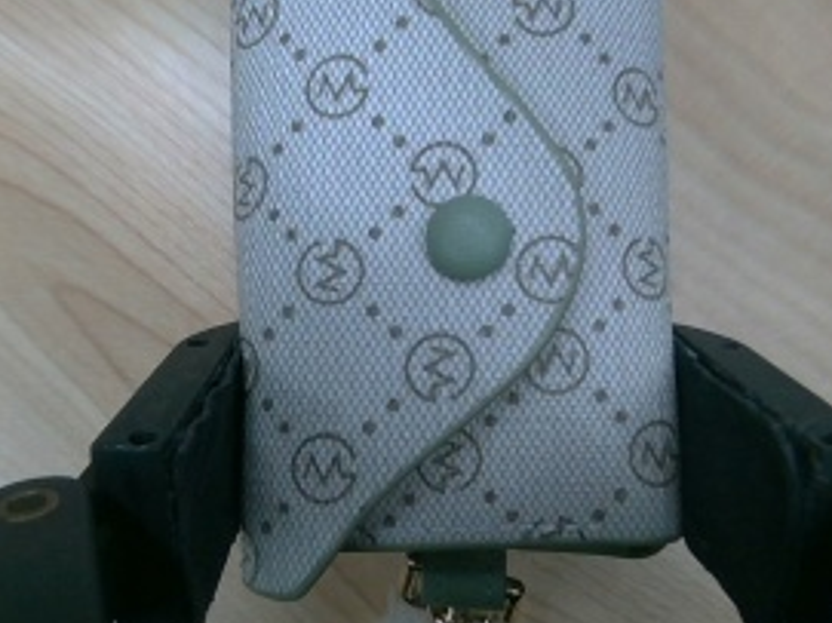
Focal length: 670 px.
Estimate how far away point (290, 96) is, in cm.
7.6
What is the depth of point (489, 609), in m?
0.081
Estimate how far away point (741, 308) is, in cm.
13.5
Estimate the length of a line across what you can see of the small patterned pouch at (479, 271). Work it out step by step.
Actual size ≈ 5.1 cm
Edges: (239, 278), (663, 266)
Size in pixels = sqrt((663 - 239)^2 + (278 - 266)^2) = 424 px
